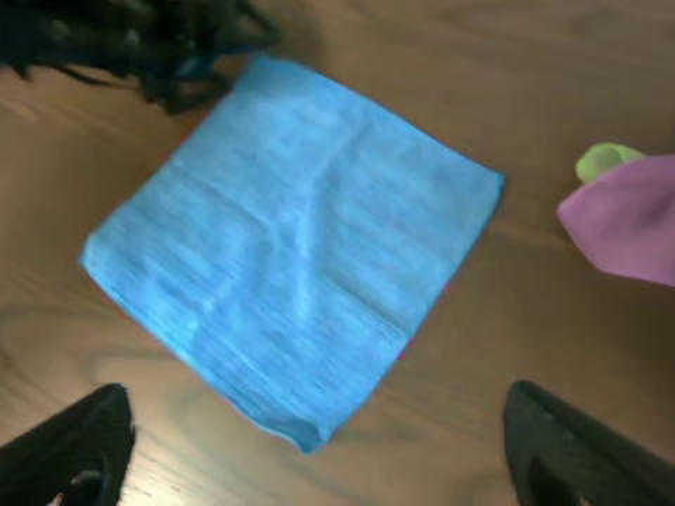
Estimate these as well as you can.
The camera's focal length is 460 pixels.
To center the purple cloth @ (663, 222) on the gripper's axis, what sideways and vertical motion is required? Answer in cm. right: 26.8; down: 5.3
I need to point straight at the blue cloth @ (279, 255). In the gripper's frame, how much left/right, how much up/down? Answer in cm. left: 3.1; down: 10.5
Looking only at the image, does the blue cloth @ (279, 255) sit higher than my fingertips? yes
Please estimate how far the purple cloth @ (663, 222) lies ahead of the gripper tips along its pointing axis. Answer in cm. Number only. 25.3
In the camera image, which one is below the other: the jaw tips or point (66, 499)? point (66, 499)
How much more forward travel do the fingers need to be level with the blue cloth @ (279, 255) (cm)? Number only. 30.5
